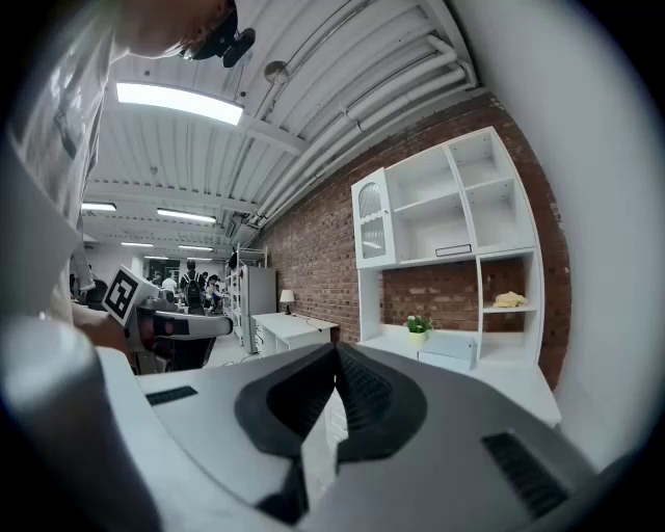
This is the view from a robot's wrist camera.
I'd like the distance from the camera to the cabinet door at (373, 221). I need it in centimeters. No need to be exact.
~98 cm.
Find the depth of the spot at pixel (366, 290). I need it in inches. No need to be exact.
~43 in.
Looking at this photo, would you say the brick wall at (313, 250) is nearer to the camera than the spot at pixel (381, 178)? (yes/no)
No.
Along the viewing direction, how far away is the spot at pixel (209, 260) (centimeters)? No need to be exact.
~444 cm.
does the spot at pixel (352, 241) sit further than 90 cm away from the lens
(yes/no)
Yes.
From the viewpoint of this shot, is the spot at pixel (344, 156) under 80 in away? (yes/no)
Yes.
